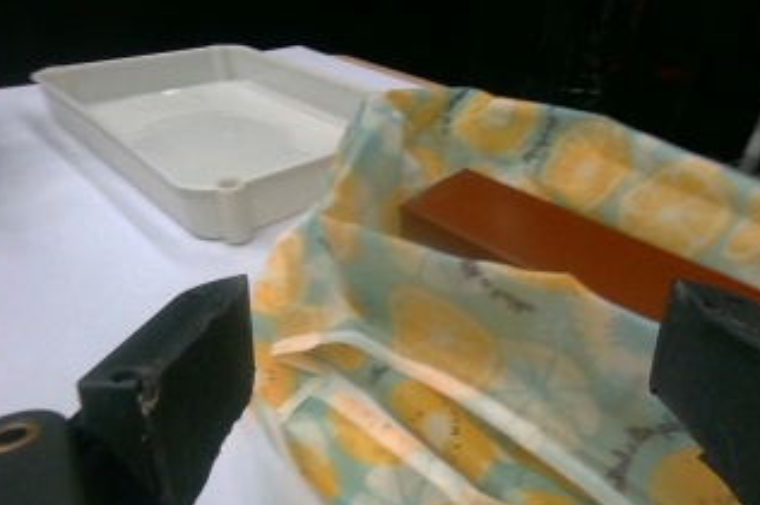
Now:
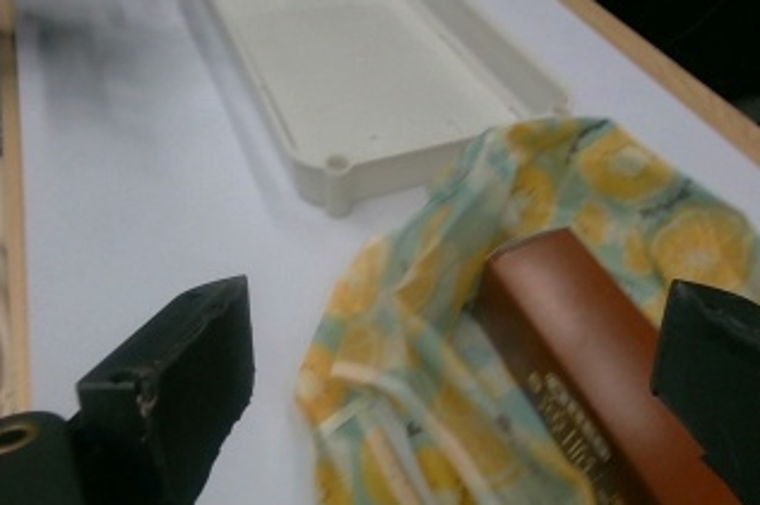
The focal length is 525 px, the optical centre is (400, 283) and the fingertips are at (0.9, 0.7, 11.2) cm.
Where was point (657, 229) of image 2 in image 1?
[542, 164]
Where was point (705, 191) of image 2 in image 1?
[569, 111]
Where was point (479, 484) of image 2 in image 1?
[467, 393]
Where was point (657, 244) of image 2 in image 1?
[547, 174]
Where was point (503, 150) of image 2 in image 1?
[386, 106]
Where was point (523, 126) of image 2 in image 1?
[397, 92]
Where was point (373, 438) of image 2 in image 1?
[337, 402]
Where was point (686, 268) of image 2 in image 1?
[578, 180]
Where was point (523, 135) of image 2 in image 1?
[400, 102]
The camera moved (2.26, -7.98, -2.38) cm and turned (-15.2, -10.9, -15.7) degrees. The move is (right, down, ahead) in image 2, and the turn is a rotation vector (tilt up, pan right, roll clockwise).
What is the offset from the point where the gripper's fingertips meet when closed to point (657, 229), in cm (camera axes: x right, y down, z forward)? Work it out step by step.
Match in image 1: (542, 164)
Lens distortion: small
With the camera's turn undone = (542, 164) rotated by (15.2, 10.9, 15.7) degrees = (730, 57)
Disparity in y = 57 - 229 = -172 px
Pixels from centre = 57 - 283 = -226 px
Depth = (focal length * move down - pixels from centre * move ahead) / disparity = (525 * (-7.98) - (-226) * (-2.38)) / (-172) = (-4189.5 - 537.88) / (-172) = -4727.38 / (-172) = 27.5 cm
Right of the camera = (x - centre x) * depth / focal length = (657 - 400) * 27.5 / 525 = 13.5 cm
Down from the camera = (y - centre y) * depth / focal length = (229 - 283) * 27.5 / 525 = -2.8 cm
Offset = (right, down, depth) - fingertips = (13.5, -2.8, 27.5) - (0.9, 0.7, 11.2) = (12.6, -3.5, 16.3) cm
Between the fingers? no
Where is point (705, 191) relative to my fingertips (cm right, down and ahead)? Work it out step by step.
Match in image 1: (569, 111)
Lens distortion: small
With the camera's turn undone = (569, 111) rotated by (15.2, 10.9, 15.7) degrees = (793, -5)
Disparity in y = -5 - 191 = -196 px
Pixels from centre = -5 - 283 = -288 px
Depth = (focal length * move down - pixels from centre * move ahead) / disparity = (525 * (-7.98) - (-288) * (-2.38)) / (-196) = (-4189.5 - 685.44) / (-196) = -4874.94 / (-196) = 24.9 cm
Right of the camera = (x - centre x) * depth / focal length = (705 - 400) * 24.9 / 525 = 14.5 cm
Down from the camera = (y - centre y) * depth / focal length = (191 - 283) * 24.9 / 525 = -4.4 cm
Offset = (right, down, depth) - fingertips = (14.5, -4.4, 24.9) - (0.9, 0.7, 11.2) = (13.6, -5.1, 13.7) cm
Between the fingers? no
